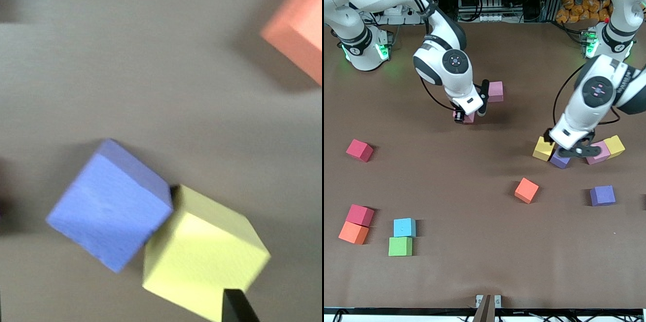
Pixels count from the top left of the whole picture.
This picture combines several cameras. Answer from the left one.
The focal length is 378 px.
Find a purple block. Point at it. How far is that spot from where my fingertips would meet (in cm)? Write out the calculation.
Where the fingertips would meet: pixel (111, 307), depth ≈ 16.4 cm
Purple block: pixel (110, 204), depth ≈ 23.8 cm
Ahead = object depth − fingertip depth = 23.8 − 16.4 = 7.4 cm
Right of the fingertips ≈ -0.5 cm
Down from the fingertips ≈ -3.7 cm
Distance = √(ahead² + right² + down²) = √(7.4² + (-0.5)² + (-3.7)²) = 8.3 cm
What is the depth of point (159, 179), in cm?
28.2
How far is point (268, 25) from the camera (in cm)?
26.6
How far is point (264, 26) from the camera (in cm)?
26.6
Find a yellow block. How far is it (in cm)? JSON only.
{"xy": [205, 253], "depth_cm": 24.0}
